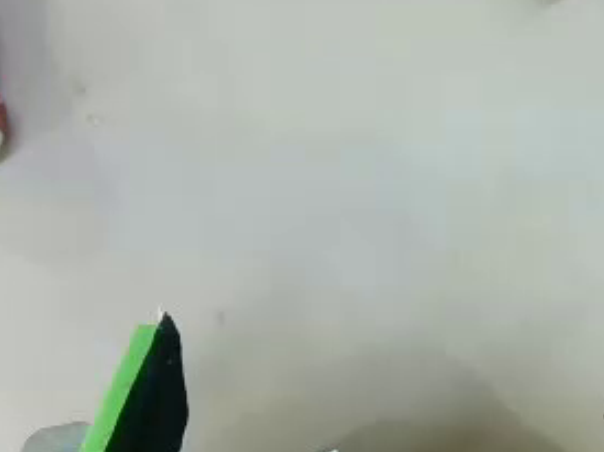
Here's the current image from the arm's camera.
<question>Report the depth value at the surface at <255, 80>. Report lengths in metres. Tell me briefly.</question>
<answer>The surface at <255, 80> appears at a camera distance of 0.247 m.</answer>
<question>If I drew a straight line from the surface at <471, 260> to the surface at <547, 121>, how long would it be, in metres? Tell me briefly.</question>
<answer>The real-world distance between the surface at <471, 260> and the surface at <547, 121> is approximately 0.048 m.</answer>
<question>Less than 0.2 m between the lens and the surface at <284, 407>?</question>
<answer>No</answer>
<question>How far off is the surface at <288, 415> from whoever took this picture, in metres? Tell me briefly.</question>
<answer>The z-distance from the camera to the surface at <288, 415> is 0.241 m.</answer>
<question>How far apart are the surface at <3, 446> and the surface at <284, 407> in real space, point to point, in metres? Tell me briefly.</question>
<answer>Taking depth into account, the surface at <3, 446> and the surface at <284, 407> are 0.105 m apart.</answer>
<question>Taking depth into account, what's the distance between the surface at <255, 80> and the surface at <288, 415>, in metres? Tell me briefly.</question>
<answer>The distance from the surface at <255, 80> to the surface at <288, 415> is 0.105 m.</answer>
